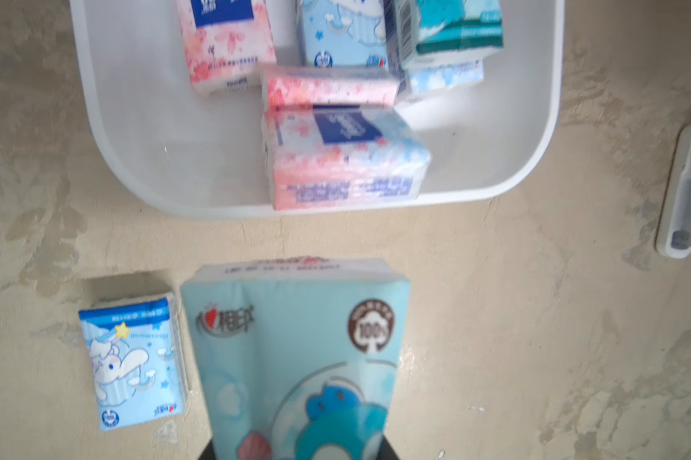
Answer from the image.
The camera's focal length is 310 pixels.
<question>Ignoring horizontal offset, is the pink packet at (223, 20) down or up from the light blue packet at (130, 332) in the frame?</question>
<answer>up</answer>
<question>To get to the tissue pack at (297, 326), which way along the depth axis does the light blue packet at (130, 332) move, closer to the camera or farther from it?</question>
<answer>closer</answer>
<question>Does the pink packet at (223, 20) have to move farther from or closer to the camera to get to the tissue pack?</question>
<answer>closer</answer>
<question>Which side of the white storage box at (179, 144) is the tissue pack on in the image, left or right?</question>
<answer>right</answer>
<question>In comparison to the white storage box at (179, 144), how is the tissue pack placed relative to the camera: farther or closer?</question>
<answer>closer</answer>
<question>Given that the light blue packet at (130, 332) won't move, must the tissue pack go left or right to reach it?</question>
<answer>left</answer>
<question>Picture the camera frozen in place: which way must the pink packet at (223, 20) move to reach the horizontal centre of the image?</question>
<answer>right</answer>
